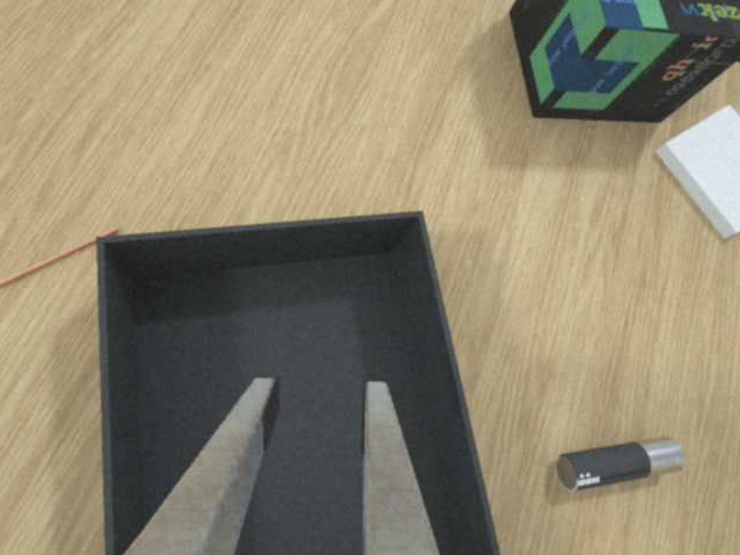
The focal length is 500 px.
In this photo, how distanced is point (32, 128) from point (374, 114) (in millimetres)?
190

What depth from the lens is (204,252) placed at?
23.2 centimetres

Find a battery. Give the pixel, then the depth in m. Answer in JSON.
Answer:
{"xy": [619, 463], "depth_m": 0.254}

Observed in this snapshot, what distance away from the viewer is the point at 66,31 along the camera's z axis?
28.7 centimetres

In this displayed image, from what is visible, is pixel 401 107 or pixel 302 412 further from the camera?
pixel 401 107

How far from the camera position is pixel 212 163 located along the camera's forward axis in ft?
0.917

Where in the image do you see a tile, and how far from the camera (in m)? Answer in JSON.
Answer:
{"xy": [713, 168], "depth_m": 0.342}

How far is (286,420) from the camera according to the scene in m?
0.242

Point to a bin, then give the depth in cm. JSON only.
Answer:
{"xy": [321, 348], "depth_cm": 25.6}

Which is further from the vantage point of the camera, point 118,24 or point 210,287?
point 118,24

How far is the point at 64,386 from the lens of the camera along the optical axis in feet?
0.755

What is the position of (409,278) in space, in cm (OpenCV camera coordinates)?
(2.0, 0.0, 26.0)

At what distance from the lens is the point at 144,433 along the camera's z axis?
0.748 ft

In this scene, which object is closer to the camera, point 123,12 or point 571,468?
point 571,468

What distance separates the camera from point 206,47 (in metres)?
0.302

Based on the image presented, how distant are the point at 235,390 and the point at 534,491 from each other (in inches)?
6.37

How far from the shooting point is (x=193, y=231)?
213mm

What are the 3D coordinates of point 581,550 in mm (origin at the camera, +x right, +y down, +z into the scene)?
(108, 140, 254)

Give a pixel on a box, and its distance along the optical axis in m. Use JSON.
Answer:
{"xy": [623, 53], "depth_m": 0.283}

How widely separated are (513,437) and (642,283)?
134mm

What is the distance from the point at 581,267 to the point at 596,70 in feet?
0.385
